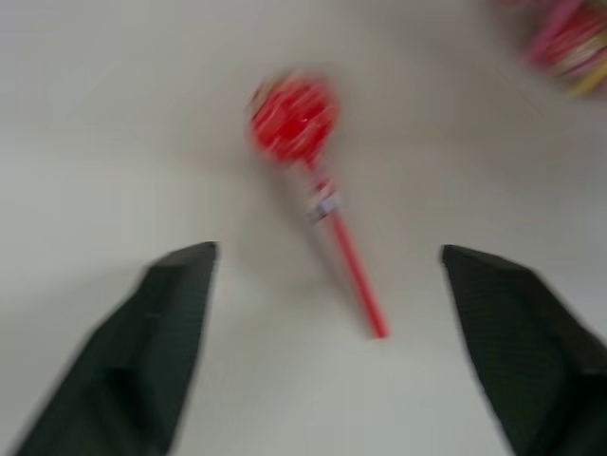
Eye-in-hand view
| measured depth of the red-stick lollipop at (318, 195) | 13 centimetres |
| measured distance the red-stick lollipop at (318, 195) to the spot at (342, 295) | 3 centimetres |
| the spot at (342, 295) vs the spot at (597, 100) closest | the spot at (342, 295) |
| distance camera to the spot at (198, 337) | 8 centimetres |
| depth to the spot at (571, 30) | 14 centimetres |
| far object the spot at (559, 25) vs the spot at (459, 276) | the spot at (559, 25) |
| depth to the spot at (276, 250) | 12 centimetres |
| 3D dist the spot at (571, 30) to the spot at (459, 276) | 12 centimetres |
